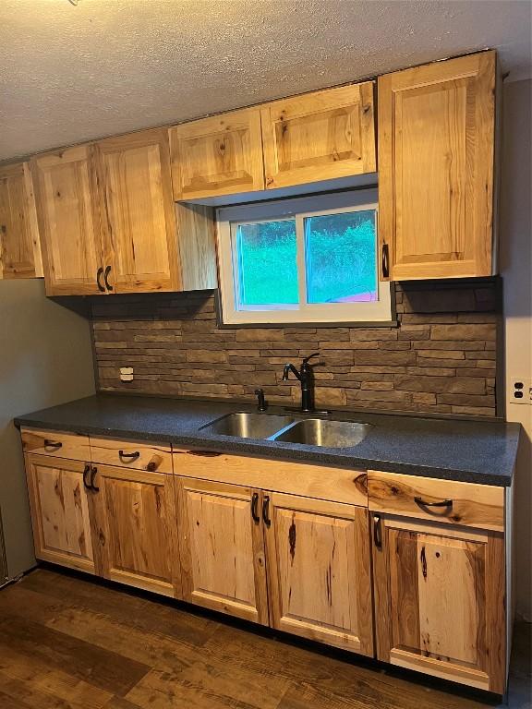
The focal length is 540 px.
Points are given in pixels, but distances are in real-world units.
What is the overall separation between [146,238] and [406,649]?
205 cm

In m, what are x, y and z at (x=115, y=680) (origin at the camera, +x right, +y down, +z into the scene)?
(-0.58, 1.26, 2.08)

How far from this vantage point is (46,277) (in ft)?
9.52

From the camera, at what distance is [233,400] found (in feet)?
9.35

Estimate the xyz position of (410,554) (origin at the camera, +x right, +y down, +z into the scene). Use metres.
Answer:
(0.50, 0.69, 1.87)

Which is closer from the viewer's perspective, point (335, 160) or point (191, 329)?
point (335, 160)

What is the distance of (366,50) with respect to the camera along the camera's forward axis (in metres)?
1.78

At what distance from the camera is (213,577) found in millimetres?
2311

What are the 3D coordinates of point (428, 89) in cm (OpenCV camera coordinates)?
(57, -94, 191)

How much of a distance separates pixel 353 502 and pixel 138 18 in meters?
1.68

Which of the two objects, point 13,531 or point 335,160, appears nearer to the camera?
point 335,160

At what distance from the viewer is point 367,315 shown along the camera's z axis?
8.23 feet

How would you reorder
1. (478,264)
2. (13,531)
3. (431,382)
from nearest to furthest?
(478,264) → (431,382) → (13,531)

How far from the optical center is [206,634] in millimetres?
2314

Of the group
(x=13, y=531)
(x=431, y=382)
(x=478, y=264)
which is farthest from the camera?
(x=13, y=531)

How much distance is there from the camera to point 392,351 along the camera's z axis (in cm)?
242

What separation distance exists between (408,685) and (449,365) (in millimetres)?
1237

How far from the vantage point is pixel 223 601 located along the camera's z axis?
90.7 inches

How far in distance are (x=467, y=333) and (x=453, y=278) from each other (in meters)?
0.30

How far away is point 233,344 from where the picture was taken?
9.29 feet

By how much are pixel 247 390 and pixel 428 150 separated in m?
1.44

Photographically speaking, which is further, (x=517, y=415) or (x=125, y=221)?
(x=125, y=221)

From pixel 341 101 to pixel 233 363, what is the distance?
53.7 inches
